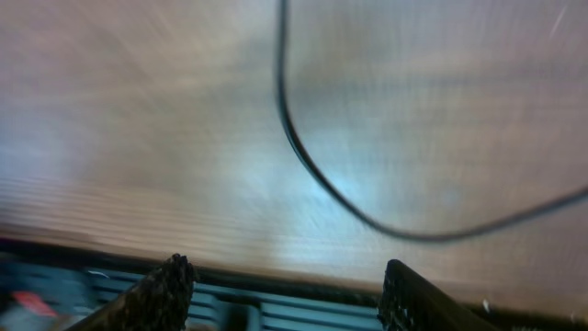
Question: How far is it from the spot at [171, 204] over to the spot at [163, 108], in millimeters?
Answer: 89 millimeters

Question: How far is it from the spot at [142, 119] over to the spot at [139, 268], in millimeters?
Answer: 170 millimeters

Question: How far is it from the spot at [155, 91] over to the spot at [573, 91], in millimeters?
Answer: 273 millimeters

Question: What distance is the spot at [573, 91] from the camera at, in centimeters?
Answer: 17.8 centimeters

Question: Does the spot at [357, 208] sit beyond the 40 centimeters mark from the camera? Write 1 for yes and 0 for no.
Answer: 0

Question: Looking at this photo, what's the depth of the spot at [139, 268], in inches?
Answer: 12.2 inches

